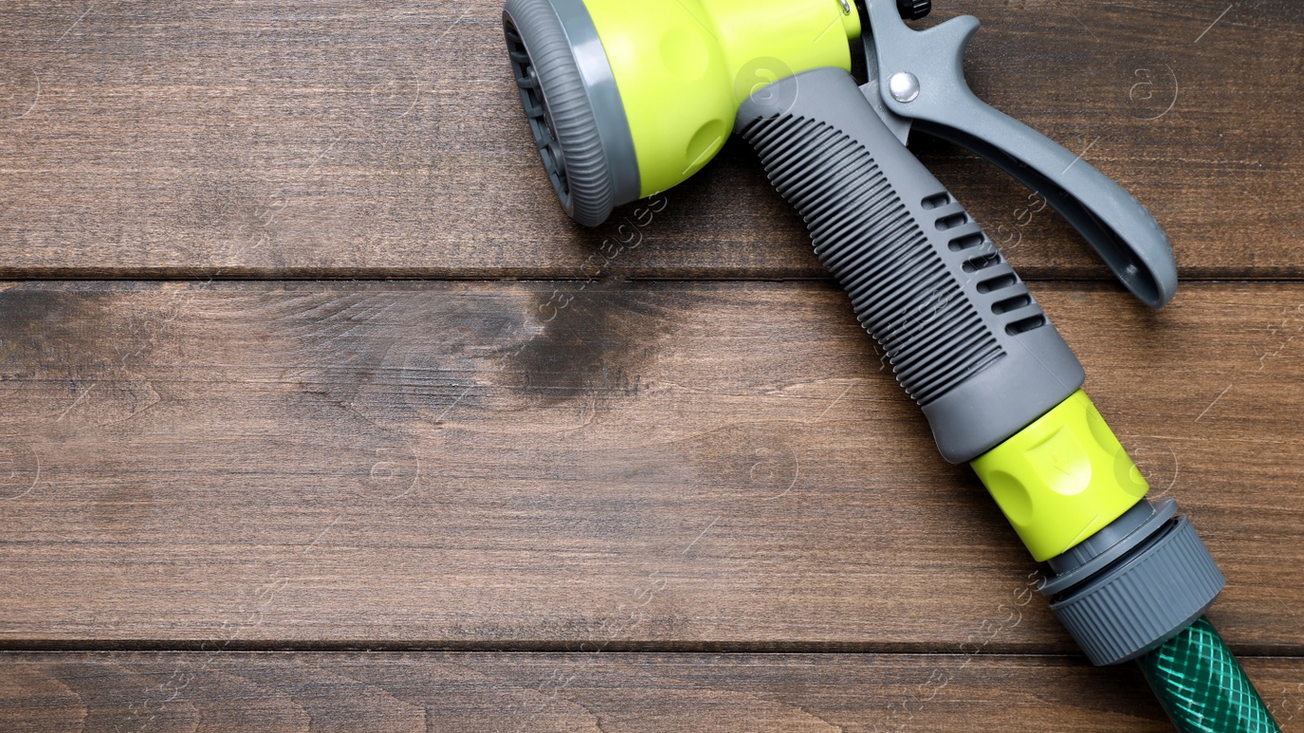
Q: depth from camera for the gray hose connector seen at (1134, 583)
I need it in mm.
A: 276
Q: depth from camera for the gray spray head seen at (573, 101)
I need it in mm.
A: 273
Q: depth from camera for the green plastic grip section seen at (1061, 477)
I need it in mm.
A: 275
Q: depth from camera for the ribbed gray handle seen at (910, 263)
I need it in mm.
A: 278
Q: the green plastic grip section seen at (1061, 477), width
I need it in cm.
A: 2.9
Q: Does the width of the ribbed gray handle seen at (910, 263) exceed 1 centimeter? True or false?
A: true
